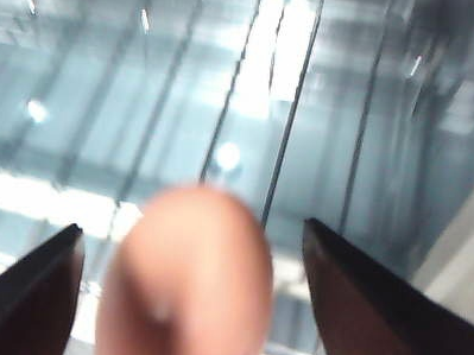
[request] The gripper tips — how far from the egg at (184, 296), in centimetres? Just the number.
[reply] 1.4
